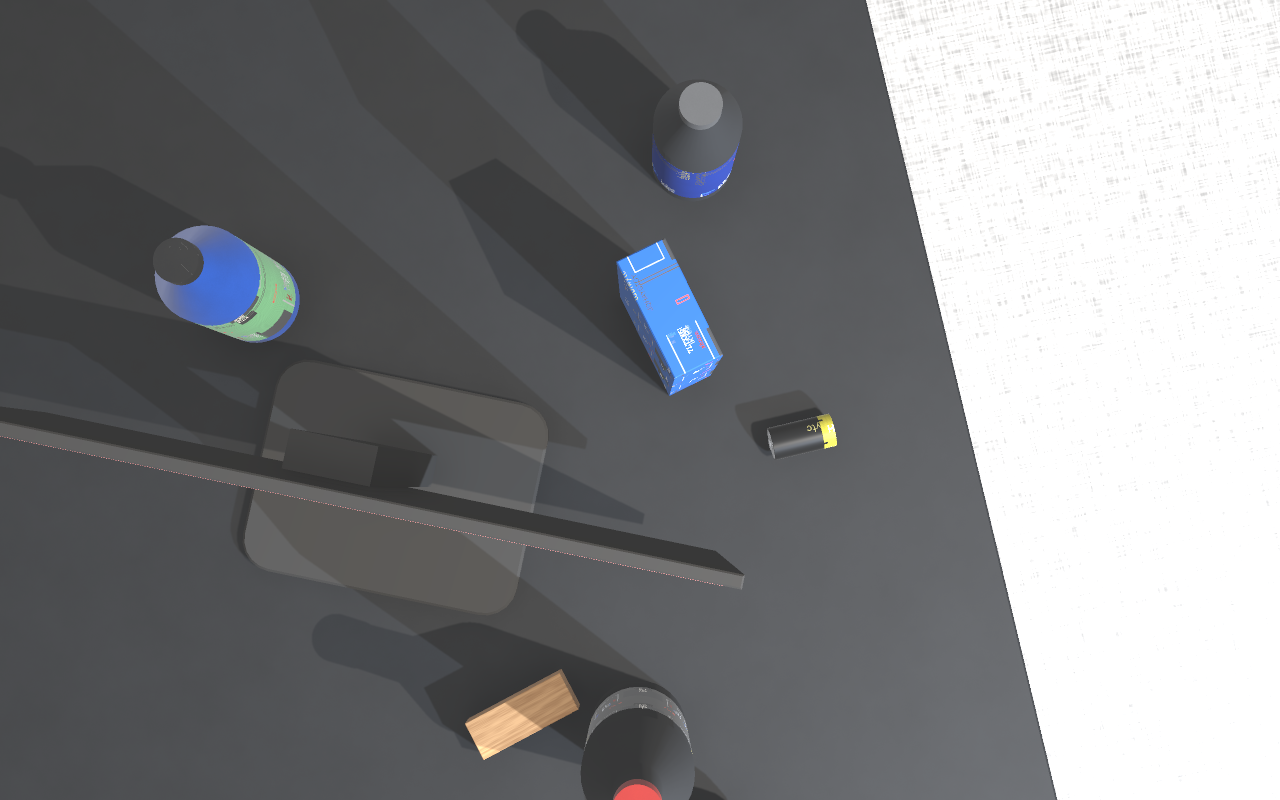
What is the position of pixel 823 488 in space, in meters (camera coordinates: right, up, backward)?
(0.146, -0.070, -1.202)

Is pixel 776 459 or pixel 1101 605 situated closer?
pixel 776 459

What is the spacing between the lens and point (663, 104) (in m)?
1.081

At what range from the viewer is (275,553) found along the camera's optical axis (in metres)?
1.189

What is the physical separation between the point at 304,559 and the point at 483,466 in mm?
158

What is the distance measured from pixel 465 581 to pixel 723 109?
1.368 feet

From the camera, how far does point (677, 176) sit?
1133 mm

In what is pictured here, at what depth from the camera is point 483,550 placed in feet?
3.901

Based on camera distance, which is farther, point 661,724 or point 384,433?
point 384,433

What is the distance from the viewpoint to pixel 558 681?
116.5cm

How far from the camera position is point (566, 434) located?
3.951ft

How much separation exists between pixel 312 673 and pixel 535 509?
0.714ft

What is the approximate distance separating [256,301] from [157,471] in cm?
20.1

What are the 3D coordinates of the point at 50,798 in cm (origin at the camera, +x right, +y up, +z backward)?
(-46.3, -31.3, -118.8)

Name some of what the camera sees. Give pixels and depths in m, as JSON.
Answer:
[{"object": "battery", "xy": [801, 436], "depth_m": 1.178}, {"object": "monitor", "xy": [379, 480], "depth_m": 0.952}]

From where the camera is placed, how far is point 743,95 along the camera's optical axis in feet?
4.003

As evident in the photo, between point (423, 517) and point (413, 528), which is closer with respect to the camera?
point (423, 517)

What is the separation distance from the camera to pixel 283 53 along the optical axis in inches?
48.12
